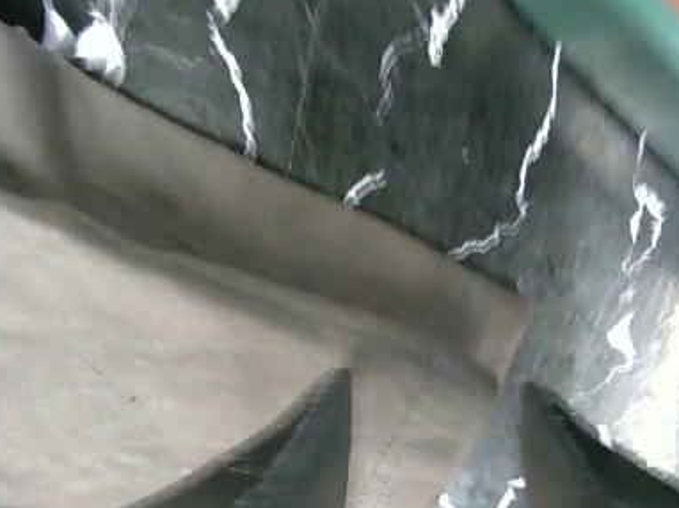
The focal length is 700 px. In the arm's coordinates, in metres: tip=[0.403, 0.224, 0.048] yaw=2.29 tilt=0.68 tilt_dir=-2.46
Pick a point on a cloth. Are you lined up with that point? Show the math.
Cloth: at (103, 297)
Where the gripper would land, going straight down: (430, 355)
Gap right in the image ≈ -0.081 m
Gap up in the image ≈ 0.017 m
Image right, in the arm's axes = (cos(yaw), sin(yaw)) = (cos(2.29), sin(2.29)) = (-0.659, 0.752)
Image up, in the arm's axes = (-sin(yaw), cos(yaw)) = (-0.752, -0.659)
Move = gap right × image right + gap up × image up = -0.081 × (-0.659, 0.752) + 0.017 × (-0.752, -0.659) = (0.041, -0.072) m
Goal = tip + move = (0.403, 0.224) + (0.041, -0.072) = (0.444, 0.152) m
Distance to move = √(0.041² + (-0.072)²) = 0.083 m
Lined up (within 0.02 m)? 0.083 ≥ 0.02, so no
